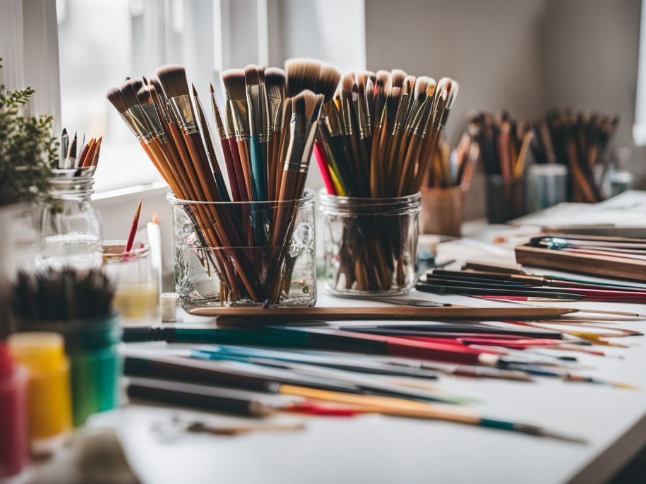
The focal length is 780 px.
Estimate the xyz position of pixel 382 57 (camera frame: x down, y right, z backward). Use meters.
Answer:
(-0.36, 0.12, -1.52)

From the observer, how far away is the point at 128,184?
1278 millimetres

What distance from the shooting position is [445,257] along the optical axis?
1.32m

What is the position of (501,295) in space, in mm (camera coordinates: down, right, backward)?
(72, 238, -1035)

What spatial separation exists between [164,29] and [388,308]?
0.70m

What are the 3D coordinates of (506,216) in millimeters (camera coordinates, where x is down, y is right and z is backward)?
(-55, 394, -1662)

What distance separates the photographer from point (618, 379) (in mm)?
728

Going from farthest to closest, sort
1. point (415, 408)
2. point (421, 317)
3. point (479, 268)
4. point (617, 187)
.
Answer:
point (617, 187) → point (479, 268) → point (421, 317) → point (415, 408)

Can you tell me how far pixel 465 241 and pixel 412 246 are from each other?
395 mm

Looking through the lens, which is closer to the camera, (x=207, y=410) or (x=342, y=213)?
(x=207, y=410)

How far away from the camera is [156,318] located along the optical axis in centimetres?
90

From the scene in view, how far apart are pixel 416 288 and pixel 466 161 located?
1.86ft

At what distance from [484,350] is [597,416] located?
171 mm

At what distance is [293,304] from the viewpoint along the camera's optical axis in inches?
39.2

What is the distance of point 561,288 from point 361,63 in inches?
24.7

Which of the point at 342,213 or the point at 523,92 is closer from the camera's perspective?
the point at 342,213

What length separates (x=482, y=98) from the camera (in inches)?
73.5

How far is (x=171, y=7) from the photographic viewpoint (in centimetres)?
138

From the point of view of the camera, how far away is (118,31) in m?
1.30

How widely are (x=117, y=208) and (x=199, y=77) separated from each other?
392 mm

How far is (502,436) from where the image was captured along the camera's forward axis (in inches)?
24.0

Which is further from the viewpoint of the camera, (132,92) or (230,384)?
(132,92)

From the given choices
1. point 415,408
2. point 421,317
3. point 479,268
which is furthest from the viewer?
point 479,268
